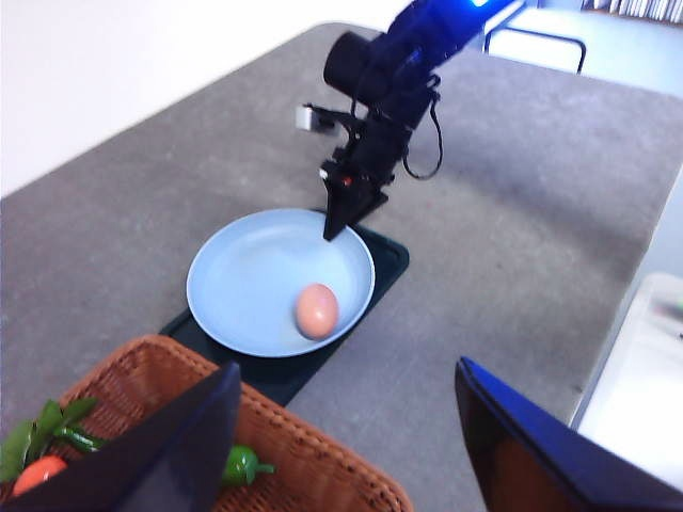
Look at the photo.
In terms of actual physical length, which is longer, the egg or the plate at 248,276?
=> The plate
If the plate at 248,276 were slid to the black tray at 279,378, which way would it move in the image, down or up?
=> Down
